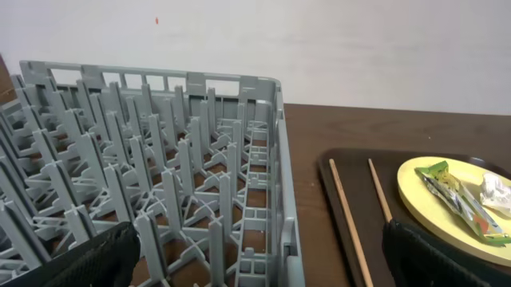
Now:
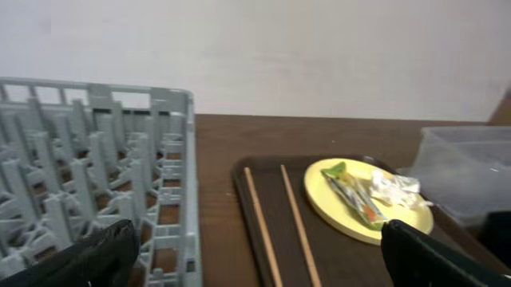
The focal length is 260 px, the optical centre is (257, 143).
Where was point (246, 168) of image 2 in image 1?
[331, 160]
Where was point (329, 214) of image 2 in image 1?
[428, 217]
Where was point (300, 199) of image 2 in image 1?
[390, 197]
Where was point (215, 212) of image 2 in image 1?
[301, 201]
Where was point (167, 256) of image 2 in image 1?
[254, 237]
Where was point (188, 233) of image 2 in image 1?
[286, 218]
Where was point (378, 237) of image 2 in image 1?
[495, 254]
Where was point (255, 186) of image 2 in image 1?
[341, 179]
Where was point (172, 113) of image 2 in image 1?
[258, 101]
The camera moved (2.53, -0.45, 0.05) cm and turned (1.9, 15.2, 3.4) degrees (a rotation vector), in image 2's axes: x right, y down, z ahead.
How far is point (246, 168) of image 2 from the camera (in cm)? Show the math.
Match in image 1: (331, 160)
Lens distortion: small
With the camera's turn undone = (331, 160) rotated by (-1.9, -15.2, -3.4) degrees = (261, 166)
Shift in x = 261 − 246 = 15 px
Pixels from centre = 261 − 257 = 4 px
Depth = (focal length × move right − pixels from centre × move ahead) ÷ shift = (260 × 2.53 − 4 × 0.05) ÷ 15 = (657.8 − 0.2) ÷ 15 = 657.6 ÷ 15 = 43.8 cm
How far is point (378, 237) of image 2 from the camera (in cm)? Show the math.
Match in image 1: (495, 254)
Lens distortion: small
With the camera's turn undone = (495, 254) rotated by (-1.9, -15.2, -3.4) degrees = (398, 234)
Shift in x = 398 − 378 = 20 px
Pixels from centre = 398 − 257 = 141 px
Depth = (focal length × move right − pixels from centre × move ahead) ÷ shift = (260 × 2.53 − 141 × 0.05) ÷ 20 = (657.8 − 7.05) ÷ 20 = 650.75 ÷ 20 = 32.5 cm
